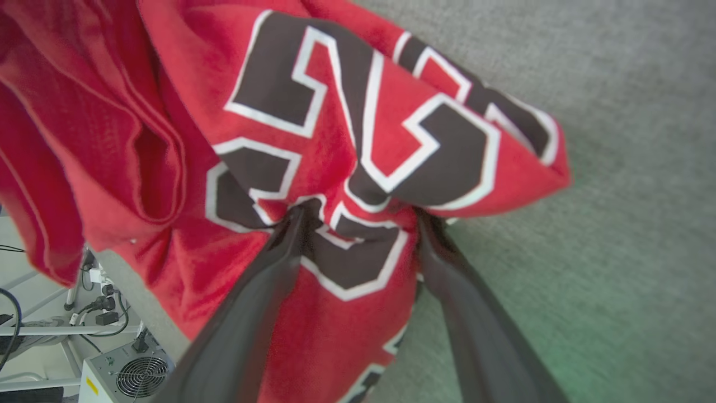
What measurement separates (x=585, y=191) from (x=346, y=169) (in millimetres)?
65

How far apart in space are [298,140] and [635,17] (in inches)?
3.54

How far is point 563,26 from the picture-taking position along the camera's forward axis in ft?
0.20

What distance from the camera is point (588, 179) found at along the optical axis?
0.06m

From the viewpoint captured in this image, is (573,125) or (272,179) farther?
(272,179)

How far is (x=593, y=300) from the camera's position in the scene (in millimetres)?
65

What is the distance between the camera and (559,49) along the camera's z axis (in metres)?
0.06

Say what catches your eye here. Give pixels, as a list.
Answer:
- round fan grille [128,375]

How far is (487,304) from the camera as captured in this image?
0.210 feet

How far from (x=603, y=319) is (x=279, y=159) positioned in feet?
0.33

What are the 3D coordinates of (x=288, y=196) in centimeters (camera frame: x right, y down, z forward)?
(-2.4, 0.0, 9.5)

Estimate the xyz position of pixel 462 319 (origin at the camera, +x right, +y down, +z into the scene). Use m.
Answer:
(0.026, 0.029, 0.065)

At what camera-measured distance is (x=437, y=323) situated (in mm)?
86

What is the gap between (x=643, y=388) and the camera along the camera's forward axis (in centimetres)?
6.2

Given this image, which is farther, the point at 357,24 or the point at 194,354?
the point at 357,24

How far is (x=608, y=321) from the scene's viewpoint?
0.06 m

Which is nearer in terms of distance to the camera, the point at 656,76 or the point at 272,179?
the point at 656,76

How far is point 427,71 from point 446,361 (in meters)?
0.09
